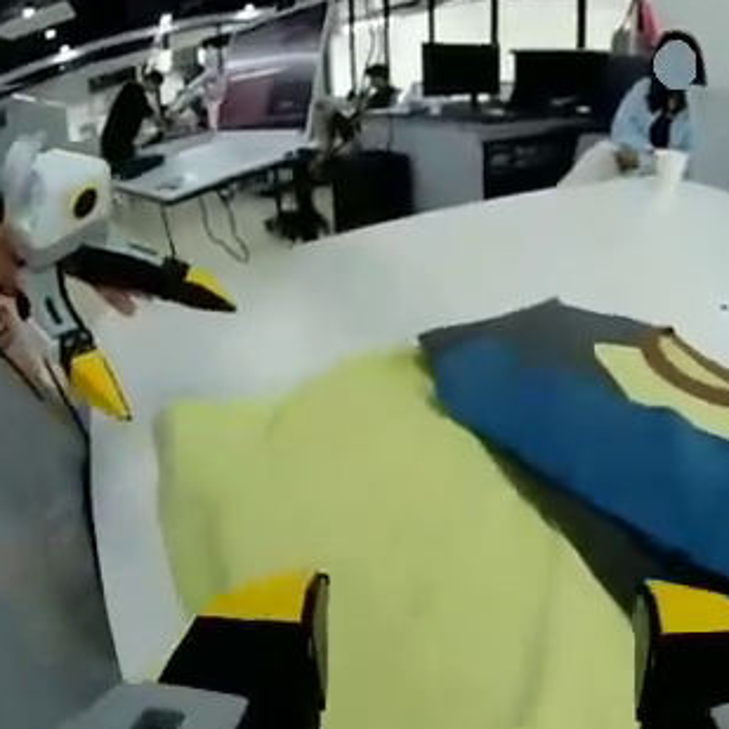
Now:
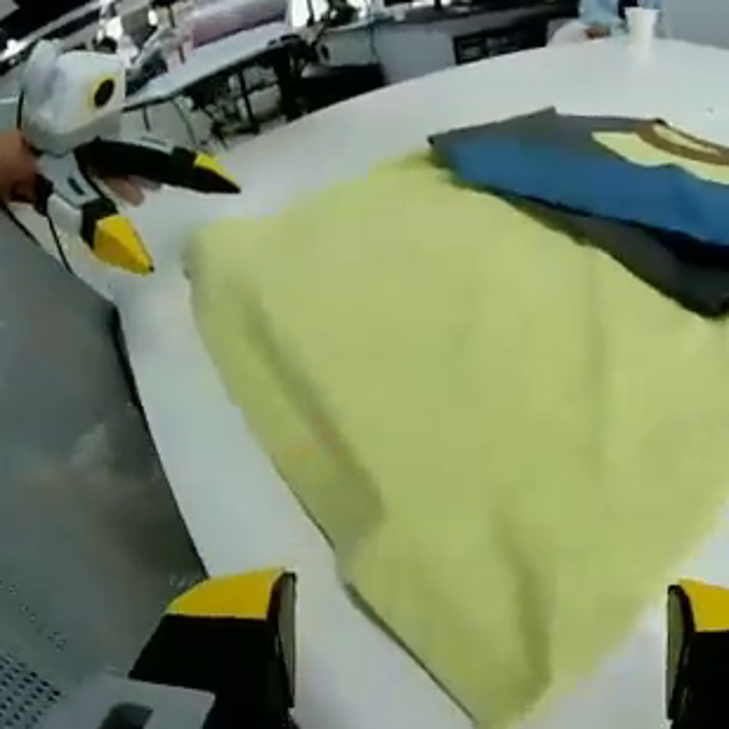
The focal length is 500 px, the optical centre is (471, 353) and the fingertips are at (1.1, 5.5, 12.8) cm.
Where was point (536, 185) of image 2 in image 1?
[518, 430]
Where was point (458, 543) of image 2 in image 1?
out of view
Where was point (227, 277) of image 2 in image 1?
[193, 478]
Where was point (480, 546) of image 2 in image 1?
out of view
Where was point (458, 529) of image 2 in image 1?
out of view
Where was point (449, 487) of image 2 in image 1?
out of view
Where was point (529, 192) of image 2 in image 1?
[508, 441]
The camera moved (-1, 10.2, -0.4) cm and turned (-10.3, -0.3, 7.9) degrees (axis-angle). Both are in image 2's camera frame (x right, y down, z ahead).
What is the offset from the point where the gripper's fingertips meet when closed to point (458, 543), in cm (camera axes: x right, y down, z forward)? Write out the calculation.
Same point in image 1: out of view, so can't triangulate
Estimated depth ≈ 14.6 cm
Right of the camera ≈ -0.4 cm
Down from the camera ≈ 5.8 cm
From the fingertips = (right, down, depth) − fingertips = (-0.4, 5.8, 14.6) − (1.1, 5.5, 12.8) = (-1.5, 0.3, 1.8) cm
Between the fingers? no
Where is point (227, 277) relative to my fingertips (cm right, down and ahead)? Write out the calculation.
Same point in image 1: (193, 478)
Lens distortion: too large to triangulate
Estimated depth ≈ 29.2 cm
Right of the camera ≈ -15.7 cm
Down from the camera ≈ -5.0 cm
From the fingertips = (right, down, depth) − fingertips = (-15.7, -5.0, 29.2) − (1.1, 5.5, 12.8) = (-16.8, -10.5, 16.4) cm
Between the fingers? no
